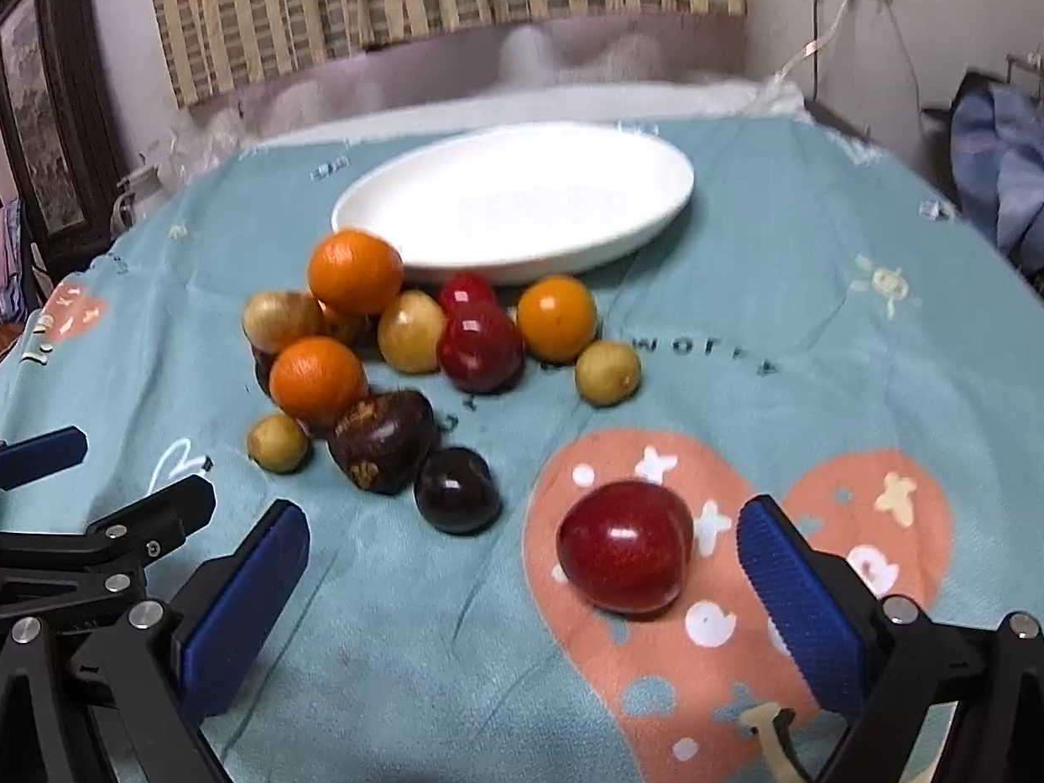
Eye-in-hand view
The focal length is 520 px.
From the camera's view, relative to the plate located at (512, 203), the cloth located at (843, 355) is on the right.
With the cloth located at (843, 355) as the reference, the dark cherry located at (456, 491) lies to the left in the picture.
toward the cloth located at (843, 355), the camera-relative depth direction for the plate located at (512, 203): closer
